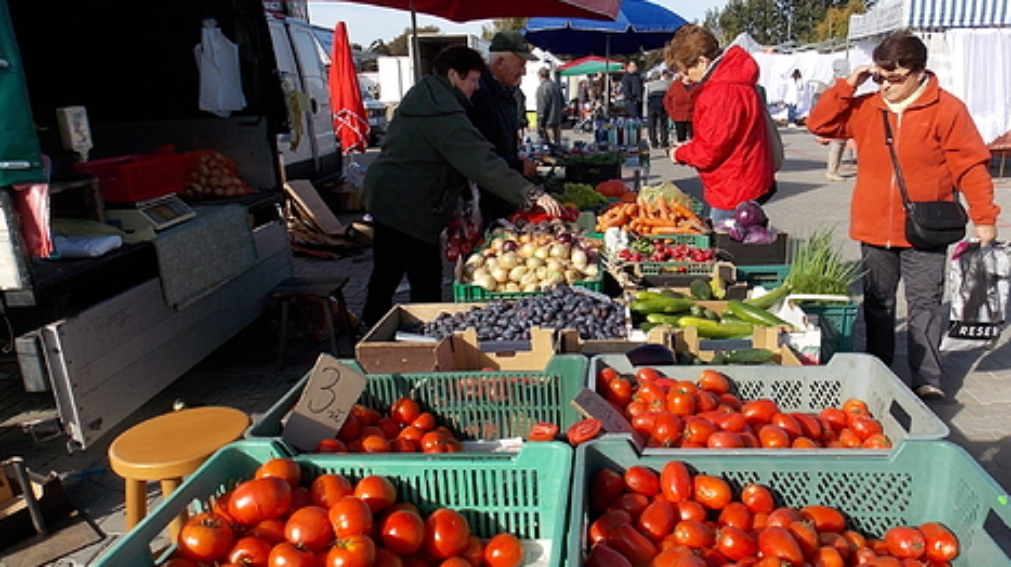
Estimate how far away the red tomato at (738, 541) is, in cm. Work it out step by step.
Opposite edges: (714, 545), (755, 545)
Physical size ≈ 10.4 cm
Size in the image = 755 − 714 = 41 px
Focal length ≈ 750 px
Depth = focal length × physical size / size in the image = 750 × 10.4 / 41 = 190.2 cm
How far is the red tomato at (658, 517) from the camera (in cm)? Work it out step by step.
Opposite edges: (671, 503), (649, 538)
Physical size ≈ 10.8 cm
Size in the image = √((671 − 649)² + (538 − 503)²) = 41 px
Depth = focal length × physical size / size in the image = 750 × 10.8 / 41 = 197.6 cm
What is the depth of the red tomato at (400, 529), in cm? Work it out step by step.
Opposite edges: (402, 508), (402, 555)
Physical size ≈ 12.2 cm
Size in the image = 555 − 508 = 47 px
Depth = focal length × physical size / size in the image = 750 × 12.2 / 47 = 194.7 cm
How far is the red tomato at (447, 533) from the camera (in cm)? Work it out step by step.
Opposite edges: (443, 508), (443, 559)
Physical size ≈ 13.8 cm
Size in the image = 559 − 508 = 51 px
Depth = focal length × physical size / size in the image = 750 × 13.8 / 51 = 202.9 cm
